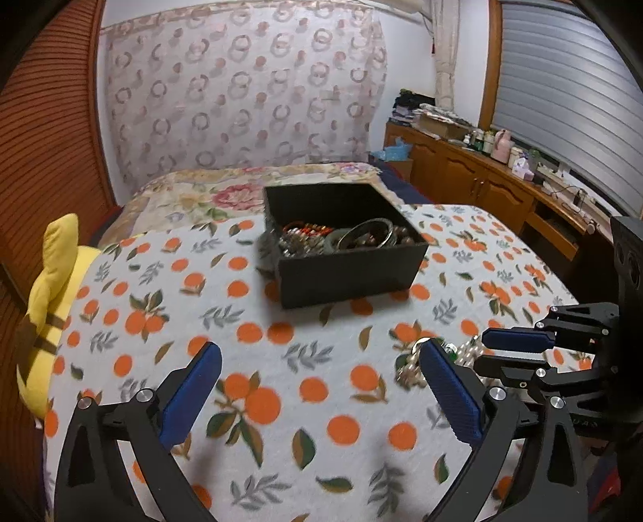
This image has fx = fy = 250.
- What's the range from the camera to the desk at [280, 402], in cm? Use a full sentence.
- Measured from the camera, the desk at [280, 402] is 15 cm away.
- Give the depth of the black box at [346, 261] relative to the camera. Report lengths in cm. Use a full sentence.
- The camera sees the black box at [346, 261] at a depth of 18 cm.
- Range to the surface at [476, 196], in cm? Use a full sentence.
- The z-distance from the camera to the surface at [476, 196] is 128 cm.
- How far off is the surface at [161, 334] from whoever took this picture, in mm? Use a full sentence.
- The range from the camera to the surface at [161, 334] is 171 mm.
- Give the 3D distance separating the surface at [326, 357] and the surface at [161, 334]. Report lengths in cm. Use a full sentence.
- The Euclidean distance from the surface at [326, 357] to the surface at [161, 334] measures 14 cm.
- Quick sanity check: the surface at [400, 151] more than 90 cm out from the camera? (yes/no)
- yes
